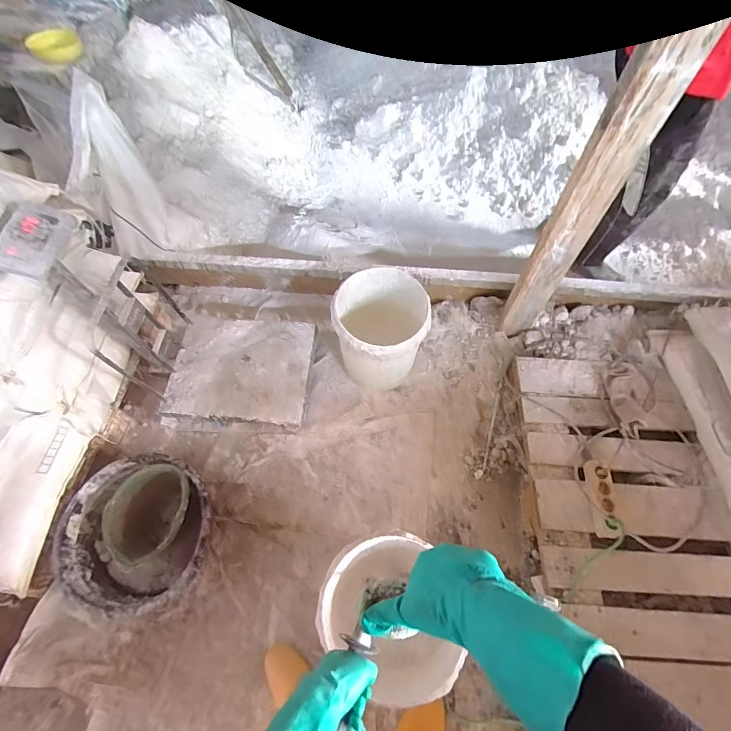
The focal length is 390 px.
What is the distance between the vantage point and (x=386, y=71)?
2327mm

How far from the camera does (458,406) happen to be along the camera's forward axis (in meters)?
1.48

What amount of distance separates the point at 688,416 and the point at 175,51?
274.1cm

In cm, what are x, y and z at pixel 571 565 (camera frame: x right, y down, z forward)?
(56.6, 55.1, 108.4)

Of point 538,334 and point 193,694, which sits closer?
point 193,694

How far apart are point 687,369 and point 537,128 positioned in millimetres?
1389

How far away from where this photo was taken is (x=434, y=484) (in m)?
1.33

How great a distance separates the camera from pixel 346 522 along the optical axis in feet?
4.19

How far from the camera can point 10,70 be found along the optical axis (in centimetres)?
135.7

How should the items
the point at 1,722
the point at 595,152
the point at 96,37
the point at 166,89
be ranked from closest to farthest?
the point at 595,152 → the point at 1,722 → the point at 96,37 → the point at 166,89

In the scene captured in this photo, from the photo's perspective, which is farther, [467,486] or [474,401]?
[474,401]

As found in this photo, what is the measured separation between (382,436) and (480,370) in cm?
46.4

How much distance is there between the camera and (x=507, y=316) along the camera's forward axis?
1.48 metres

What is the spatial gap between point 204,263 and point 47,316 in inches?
22.07

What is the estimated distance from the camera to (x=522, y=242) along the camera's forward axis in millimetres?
1896

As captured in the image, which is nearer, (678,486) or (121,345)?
(678,486)

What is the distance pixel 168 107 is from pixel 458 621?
7.413 feet

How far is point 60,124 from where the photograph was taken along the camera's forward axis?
1.28 meters

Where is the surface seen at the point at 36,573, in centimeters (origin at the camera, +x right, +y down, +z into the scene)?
(-94.0, 59.3, 112.6)

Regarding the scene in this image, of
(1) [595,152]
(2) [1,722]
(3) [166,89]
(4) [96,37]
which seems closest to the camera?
(1) [595,152]

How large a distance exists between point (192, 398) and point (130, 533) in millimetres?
455

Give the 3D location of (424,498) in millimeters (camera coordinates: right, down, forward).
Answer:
(196, 440, 1308)

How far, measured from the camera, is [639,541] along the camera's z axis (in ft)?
3.43
